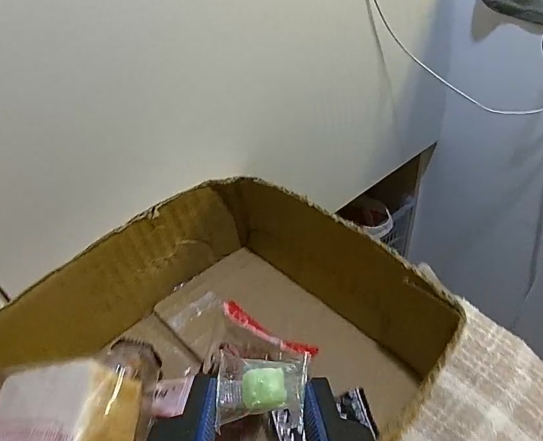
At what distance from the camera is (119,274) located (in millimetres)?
224

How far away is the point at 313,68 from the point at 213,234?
0.685 ft

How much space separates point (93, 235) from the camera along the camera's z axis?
0.940 ft

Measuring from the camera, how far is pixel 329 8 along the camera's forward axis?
13.69 inches

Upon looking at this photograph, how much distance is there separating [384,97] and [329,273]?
0.33 meters

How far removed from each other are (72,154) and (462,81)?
0.54 m

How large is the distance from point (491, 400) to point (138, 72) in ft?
0.98

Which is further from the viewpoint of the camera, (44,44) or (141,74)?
(141,74)

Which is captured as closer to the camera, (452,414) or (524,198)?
(452,414)

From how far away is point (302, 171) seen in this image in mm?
431

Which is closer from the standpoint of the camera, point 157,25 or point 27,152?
point 27,152

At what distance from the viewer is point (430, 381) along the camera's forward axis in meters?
0.13

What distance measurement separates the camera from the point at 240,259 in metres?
0.27

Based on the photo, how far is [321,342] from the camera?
21.6cm

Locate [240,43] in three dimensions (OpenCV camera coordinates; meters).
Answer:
(-0.024, -0.144, 0.304)

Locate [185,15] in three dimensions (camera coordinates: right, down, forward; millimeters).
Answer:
(-59, -150, 261)

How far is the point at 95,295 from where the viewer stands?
21.5 cm
